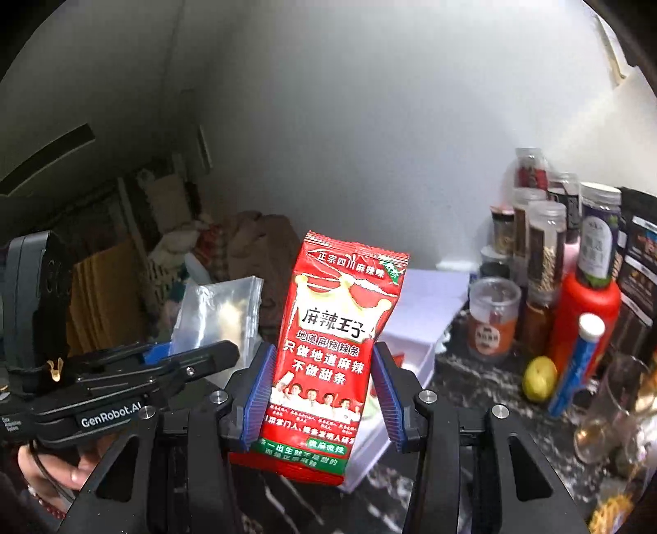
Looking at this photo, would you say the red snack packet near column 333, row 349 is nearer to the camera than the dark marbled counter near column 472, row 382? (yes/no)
Yes

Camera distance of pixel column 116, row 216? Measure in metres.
Roughly 2.779 metres

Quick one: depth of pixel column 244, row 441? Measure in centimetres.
Roughly 6.4 centimetres

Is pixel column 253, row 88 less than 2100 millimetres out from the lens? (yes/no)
Yes

